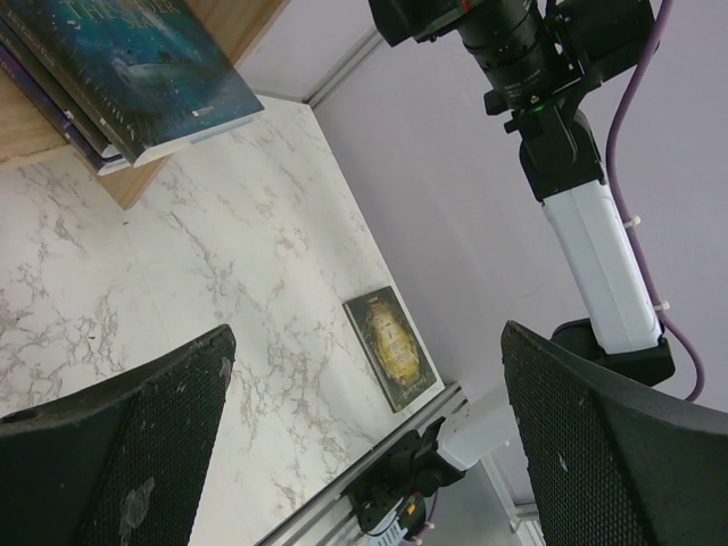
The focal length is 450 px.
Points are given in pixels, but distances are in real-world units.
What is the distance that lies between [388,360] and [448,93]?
1.734 ft

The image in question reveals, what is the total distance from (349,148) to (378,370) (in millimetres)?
513

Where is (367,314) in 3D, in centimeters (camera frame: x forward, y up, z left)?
(83.4, -7.5, 0.5)

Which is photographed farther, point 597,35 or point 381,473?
point 381,473

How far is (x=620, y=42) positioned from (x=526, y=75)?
0.067m

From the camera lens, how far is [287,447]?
61.1 centimetres

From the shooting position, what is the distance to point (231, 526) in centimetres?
51.5

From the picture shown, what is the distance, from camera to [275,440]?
1.975 feet

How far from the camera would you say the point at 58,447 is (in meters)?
0.065

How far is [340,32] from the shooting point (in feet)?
2.875

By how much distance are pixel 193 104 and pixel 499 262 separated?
0.661m

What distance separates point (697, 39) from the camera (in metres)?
0.645

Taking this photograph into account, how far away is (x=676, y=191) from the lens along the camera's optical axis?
0.691 metres

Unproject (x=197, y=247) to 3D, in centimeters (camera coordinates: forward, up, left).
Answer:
(64.3, 3.9, 25.1)

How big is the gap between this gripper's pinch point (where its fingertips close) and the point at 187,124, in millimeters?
278

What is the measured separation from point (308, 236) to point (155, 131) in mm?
509

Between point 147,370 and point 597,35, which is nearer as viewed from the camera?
point 147,370

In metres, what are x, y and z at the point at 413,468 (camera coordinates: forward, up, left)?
(0.649, -0.283, -0.063)

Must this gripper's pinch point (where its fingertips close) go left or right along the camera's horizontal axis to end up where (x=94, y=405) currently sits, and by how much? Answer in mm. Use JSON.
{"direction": "left", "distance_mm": 49}

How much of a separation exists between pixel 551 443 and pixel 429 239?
855 millimetres

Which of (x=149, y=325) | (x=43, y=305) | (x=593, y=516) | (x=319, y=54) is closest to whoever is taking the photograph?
(x=593, y=516)

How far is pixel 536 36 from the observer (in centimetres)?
33.1

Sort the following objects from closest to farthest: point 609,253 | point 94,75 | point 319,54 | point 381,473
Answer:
1. point 94,75
2. point 609,253
3. point 381,473
4. point 319,54

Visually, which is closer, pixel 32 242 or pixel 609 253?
pixel 609 253

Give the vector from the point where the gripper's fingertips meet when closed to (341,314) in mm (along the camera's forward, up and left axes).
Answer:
(654, -53, 50)

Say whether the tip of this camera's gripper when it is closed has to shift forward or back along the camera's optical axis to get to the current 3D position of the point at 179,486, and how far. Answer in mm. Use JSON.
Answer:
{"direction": "back", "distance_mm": 43}

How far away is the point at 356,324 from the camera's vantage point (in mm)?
804
